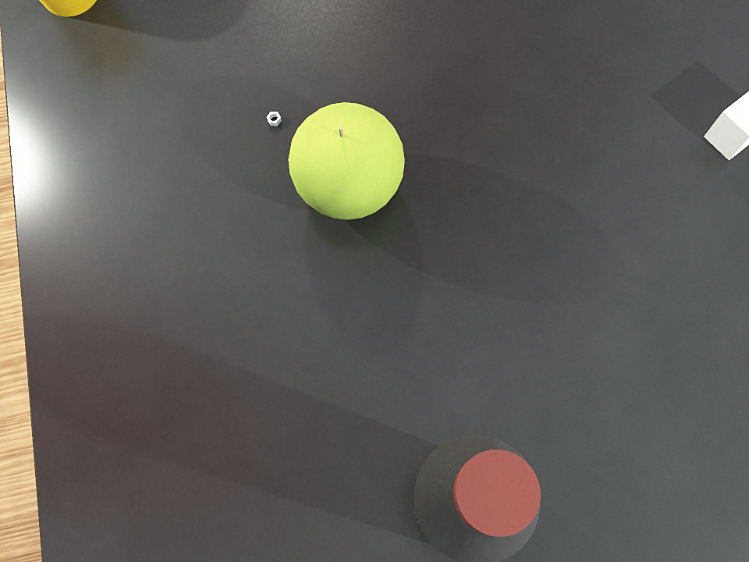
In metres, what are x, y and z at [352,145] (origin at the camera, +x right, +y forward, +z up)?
(-0.015, 0.482, 0.089)

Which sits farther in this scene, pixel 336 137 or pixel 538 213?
pixel 538 213

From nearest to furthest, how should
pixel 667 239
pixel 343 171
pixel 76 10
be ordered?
pixel 343 171 < pixel 667 239 < pixel 76 10

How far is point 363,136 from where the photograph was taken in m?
0.485

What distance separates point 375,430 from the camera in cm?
49.9

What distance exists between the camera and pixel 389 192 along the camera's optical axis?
0.505 meters

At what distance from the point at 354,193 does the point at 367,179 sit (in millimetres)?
13

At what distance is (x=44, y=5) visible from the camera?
610 millimetres

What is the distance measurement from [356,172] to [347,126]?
3.1cm

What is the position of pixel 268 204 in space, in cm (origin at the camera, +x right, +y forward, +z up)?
(-8.0, 55.4, 5.8)

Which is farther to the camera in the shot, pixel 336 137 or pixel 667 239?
pixel 667 239

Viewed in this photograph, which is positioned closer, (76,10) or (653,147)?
(653,147)

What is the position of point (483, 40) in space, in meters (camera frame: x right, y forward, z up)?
(0.087, 0.588, 0.193)

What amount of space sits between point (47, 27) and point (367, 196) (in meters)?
0.332

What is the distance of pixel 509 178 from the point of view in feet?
1.807

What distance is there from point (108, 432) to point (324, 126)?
0.256m

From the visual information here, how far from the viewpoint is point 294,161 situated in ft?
1.637

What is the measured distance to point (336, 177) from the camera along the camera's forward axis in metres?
0.484

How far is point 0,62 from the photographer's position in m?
1.588

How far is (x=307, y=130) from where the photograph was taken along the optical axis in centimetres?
49.4

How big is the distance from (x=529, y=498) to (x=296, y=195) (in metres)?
0.346

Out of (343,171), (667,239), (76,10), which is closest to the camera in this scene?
(343,171)

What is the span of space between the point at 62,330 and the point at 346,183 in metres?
0.235
